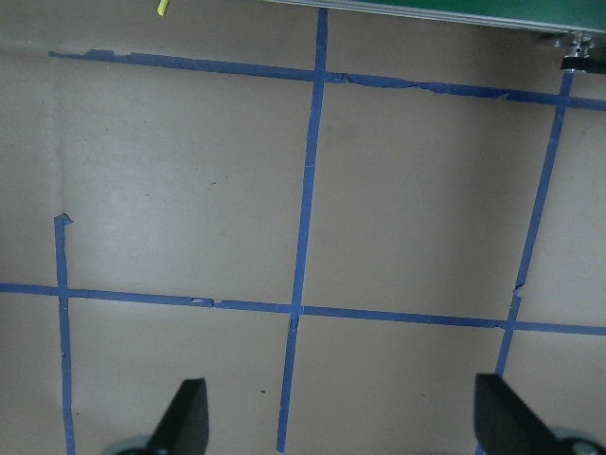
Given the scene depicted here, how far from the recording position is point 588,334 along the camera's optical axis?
0.494 meters

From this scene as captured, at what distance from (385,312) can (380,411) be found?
0.126m

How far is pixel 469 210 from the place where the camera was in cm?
45.3

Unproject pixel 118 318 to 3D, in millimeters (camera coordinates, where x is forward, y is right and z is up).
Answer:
(472, -203, -98)

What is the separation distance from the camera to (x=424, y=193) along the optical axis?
44.7cm

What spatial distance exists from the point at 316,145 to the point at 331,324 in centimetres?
19.5

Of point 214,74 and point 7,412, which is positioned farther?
point 7,412

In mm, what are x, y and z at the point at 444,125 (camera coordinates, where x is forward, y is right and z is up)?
(430, 135, 99)

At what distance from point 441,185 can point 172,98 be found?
0.278 metres

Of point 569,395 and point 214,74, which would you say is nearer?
point 214,74

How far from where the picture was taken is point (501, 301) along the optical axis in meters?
0.480

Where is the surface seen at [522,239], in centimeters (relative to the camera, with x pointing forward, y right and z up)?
(46.3, 22.8, -1.3)

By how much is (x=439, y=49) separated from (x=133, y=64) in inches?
11.34

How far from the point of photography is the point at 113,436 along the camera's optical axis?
50.9cm

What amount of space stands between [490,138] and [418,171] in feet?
0.252

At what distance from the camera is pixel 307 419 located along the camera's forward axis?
0.511m

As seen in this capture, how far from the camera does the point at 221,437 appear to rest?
513mm

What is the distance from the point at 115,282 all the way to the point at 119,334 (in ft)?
0.195

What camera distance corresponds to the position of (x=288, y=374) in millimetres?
495

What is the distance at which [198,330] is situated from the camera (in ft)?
1.570
